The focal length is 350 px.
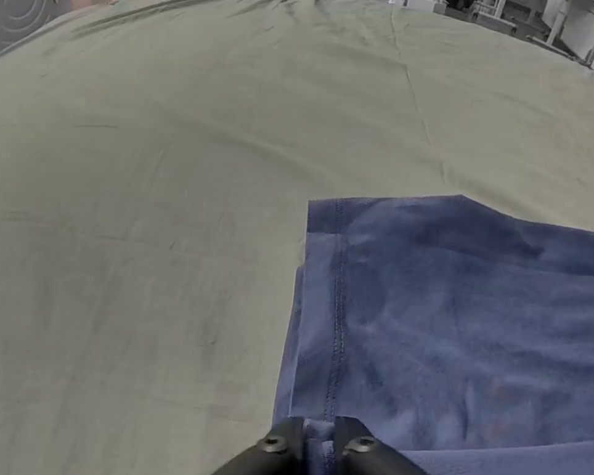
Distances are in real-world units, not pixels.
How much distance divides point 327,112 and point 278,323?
0.202 m

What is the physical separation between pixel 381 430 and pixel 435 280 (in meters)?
0.081

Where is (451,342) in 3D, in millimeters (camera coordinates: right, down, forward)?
(71, 48, 146)

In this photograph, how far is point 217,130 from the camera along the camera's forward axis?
27.1 cm

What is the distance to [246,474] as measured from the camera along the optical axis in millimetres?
70

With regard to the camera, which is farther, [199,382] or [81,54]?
[81,54]

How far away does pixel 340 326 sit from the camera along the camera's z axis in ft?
0.492

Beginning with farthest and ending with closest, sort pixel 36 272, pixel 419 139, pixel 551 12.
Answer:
pixel 551 12
pixel 419 139
pixel 36 272

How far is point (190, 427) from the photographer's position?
0.131m

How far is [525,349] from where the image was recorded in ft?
0.466

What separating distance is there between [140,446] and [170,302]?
0.073 metres

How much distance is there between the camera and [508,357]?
0.459 ft

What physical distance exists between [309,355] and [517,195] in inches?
8.41

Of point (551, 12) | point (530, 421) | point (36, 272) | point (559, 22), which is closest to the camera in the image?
point (530, 421)

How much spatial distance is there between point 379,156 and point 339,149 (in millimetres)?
31

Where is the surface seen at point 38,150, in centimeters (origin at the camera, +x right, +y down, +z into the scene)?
(-23.7, -8.5, 26.3)

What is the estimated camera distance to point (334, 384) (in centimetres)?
13.4

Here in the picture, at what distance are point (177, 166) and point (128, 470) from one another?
0.194 meters

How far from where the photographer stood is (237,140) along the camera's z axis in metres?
0.262

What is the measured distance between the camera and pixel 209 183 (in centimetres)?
22.9

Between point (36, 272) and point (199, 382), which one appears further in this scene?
point (36, 272)

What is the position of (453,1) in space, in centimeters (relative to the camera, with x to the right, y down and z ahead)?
(152.6, -244.3, 283.7)

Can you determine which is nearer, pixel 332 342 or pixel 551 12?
pixel 332 342
